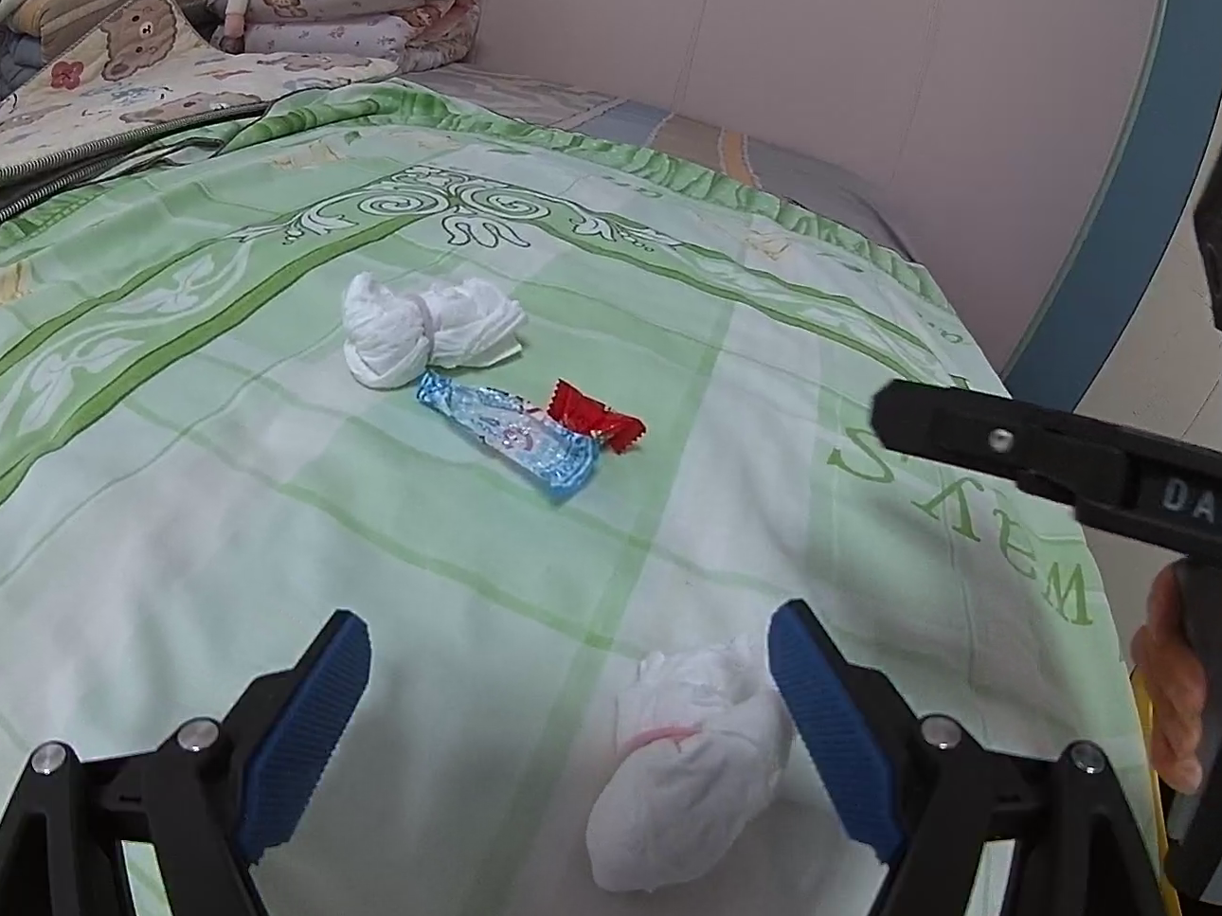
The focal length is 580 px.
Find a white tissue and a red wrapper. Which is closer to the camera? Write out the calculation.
White tissue: at (680, 800), depth ≈ 10.9 cm
Red wrapper: at (569, 407), depth ≈ 23.1 cm
Comparison: 10.9 < 23.1
Closer to the camera: white tissue
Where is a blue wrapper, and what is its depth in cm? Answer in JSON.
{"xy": [554, 454], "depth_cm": 21.8}
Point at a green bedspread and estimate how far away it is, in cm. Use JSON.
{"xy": [101, 462], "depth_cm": 16.8}
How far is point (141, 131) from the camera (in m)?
0.414
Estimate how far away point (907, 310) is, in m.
0.499
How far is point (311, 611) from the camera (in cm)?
15.3
